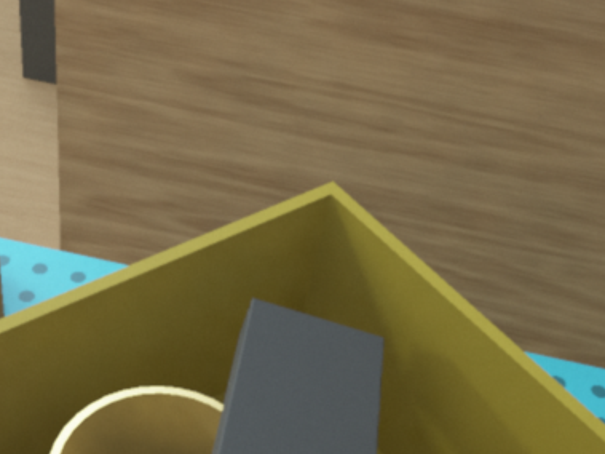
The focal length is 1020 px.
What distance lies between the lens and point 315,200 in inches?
18.57

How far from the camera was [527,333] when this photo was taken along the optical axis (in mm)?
1028

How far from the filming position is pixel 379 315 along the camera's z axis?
47.9 centimetres

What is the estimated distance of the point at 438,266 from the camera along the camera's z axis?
98.8cm

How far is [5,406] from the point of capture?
0.415m

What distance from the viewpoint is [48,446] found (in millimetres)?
454
